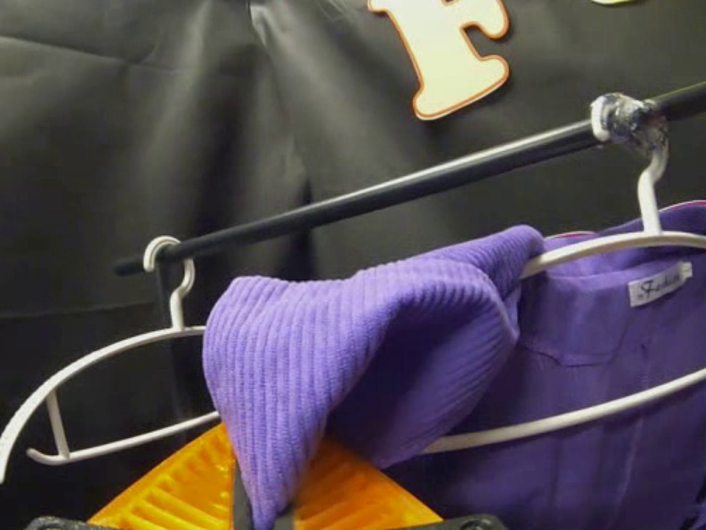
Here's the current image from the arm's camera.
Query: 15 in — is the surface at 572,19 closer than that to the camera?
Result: No.
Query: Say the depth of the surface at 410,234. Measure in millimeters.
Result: It's about 681 mm away.
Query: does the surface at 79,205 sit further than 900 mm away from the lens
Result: No.
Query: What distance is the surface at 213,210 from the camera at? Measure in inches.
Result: Roughly 23.4 in.
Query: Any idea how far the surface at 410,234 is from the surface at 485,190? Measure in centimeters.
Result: Straight line: 13.6 cm.
